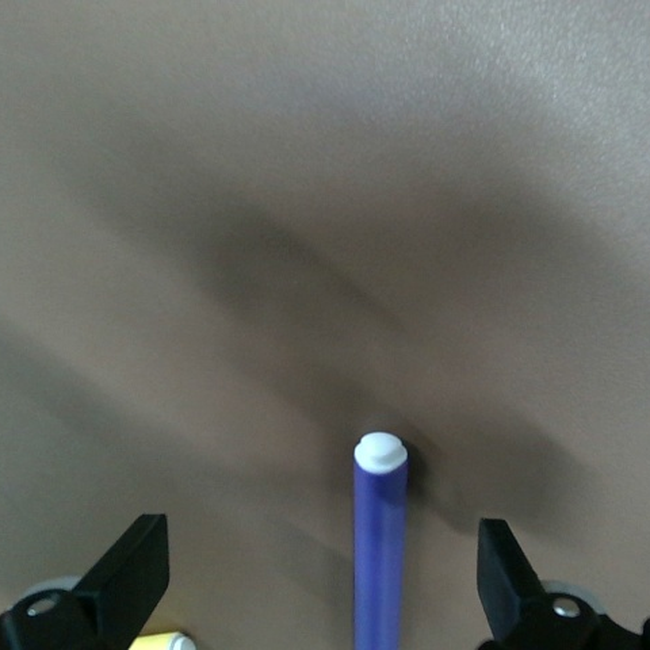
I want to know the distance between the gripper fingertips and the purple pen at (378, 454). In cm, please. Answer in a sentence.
The gap is 3.5 cm.

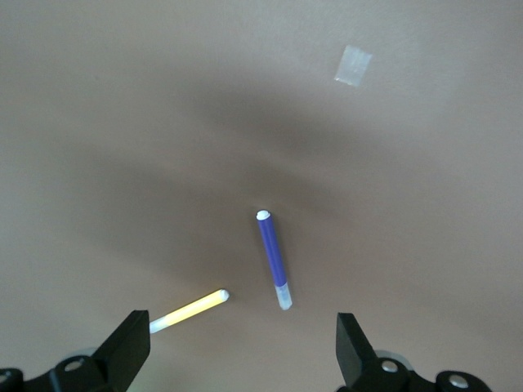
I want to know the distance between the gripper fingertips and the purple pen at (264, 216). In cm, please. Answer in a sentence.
The gap is 19.3 cm.

